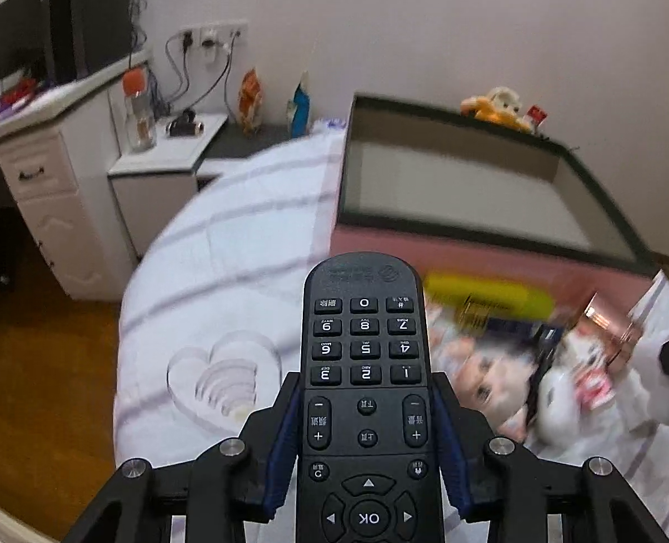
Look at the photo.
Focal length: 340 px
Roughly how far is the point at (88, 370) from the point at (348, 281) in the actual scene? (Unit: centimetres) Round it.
114 centimetres
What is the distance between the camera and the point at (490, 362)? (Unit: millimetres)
156 millimetres
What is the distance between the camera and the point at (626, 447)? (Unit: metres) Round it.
0.15 metres
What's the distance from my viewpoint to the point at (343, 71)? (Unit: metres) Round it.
1.02 metres
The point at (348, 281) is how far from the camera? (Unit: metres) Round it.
0.12 metres
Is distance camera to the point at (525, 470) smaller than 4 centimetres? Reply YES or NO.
NO
